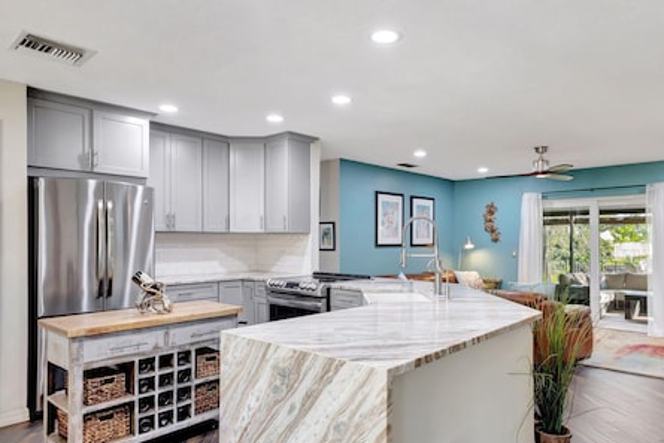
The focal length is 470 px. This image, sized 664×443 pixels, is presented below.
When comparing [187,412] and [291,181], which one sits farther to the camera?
[291,181]

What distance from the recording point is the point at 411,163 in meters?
6.63

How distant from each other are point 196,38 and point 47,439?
93.5 inches

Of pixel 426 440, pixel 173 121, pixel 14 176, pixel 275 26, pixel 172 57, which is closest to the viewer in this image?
pixel 426 440

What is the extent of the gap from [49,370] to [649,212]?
6.79 metres

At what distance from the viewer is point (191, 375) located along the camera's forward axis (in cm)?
301

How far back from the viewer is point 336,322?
2042mm

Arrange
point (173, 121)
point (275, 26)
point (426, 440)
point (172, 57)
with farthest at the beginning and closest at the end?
point (173, 121) > point (172, 57) > point (275, 26) > point (426, 440)

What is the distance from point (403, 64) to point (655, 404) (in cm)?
321

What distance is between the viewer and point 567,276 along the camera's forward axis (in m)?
6.86

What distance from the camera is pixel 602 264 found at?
6598 millimetres

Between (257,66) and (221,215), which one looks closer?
(257,66)

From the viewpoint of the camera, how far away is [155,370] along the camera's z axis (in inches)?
111

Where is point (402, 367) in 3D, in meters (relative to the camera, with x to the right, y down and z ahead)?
(0.21, 0.44, 1.40)

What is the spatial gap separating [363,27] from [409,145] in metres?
3.06

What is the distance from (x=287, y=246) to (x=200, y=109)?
1917mm

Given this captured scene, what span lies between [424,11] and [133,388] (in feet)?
8.34

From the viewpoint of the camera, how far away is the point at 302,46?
268cm

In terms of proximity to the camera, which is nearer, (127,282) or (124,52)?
(124,52)

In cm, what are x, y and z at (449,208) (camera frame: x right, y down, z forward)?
(214, -24, 840)

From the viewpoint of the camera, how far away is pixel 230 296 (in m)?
4.93

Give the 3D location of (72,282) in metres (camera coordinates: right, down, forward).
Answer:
(-1.84, 0.44, 3.54)

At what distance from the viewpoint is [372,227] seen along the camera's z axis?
688 cm
